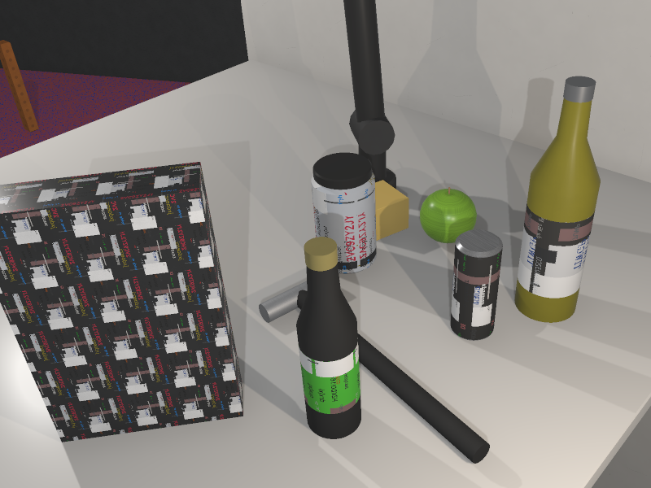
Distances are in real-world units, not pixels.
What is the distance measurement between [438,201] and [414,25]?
0.484 m

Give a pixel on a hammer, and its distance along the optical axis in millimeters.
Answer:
(393, 381), 755 millimeters

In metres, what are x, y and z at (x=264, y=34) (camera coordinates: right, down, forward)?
(-0.144, -0.498, 1.611)

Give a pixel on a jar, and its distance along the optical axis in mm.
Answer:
[346,208], 885 mm

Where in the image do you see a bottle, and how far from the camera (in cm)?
(559, 213), 75.7 cm

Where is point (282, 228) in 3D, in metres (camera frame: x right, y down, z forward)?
(-0.067, -0.023, 1.059)

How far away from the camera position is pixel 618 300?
2.867 ft

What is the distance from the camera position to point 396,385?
751mm

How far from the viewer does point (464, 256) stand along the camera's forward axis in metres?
0.762

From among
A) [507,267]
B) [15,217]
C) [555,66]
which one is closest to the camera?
[15,217]

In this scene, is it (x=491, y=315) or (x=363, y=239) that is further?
(x=363, y=239)

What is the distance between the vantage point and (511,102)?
121.9 cm

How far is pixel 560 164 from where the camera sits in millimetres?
739

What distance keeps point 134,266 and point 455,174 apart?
2.251 feet

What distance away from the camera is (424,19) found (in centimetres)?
126.9

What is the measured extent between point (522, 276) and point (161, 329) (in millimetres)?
443

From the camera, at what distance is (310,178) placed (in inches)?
46.58

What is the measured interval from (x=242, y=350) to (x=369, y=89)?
426 mm

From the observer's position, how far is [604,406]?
0.735m

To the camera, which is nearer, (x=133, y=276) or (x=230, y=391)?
(x=133, y=276)

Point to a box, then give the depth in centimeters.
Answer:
[120,300], 64.2 centimeters
